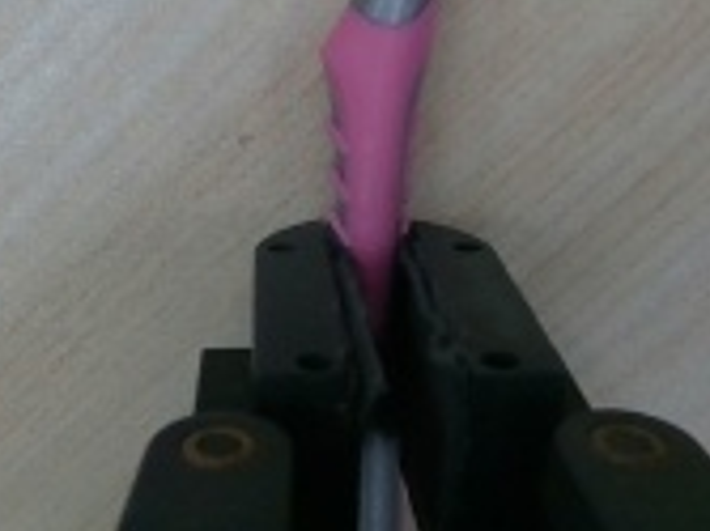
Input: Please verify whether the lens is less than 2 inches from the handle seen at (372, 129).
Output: no
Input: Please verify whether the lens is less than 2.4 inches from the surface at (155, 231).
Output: no
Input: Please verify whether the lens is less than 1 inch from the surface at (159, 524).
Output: no
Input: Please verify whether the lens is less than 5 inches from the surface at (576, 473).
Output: yes
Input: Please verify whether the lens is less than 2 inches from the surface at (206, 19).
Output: no
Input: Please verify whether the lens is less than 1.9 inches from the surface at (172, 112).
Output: no
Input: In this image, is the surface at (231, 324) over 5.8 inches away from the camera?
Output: no
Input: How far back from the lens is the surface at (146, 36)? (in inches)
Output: about 4.1 inches
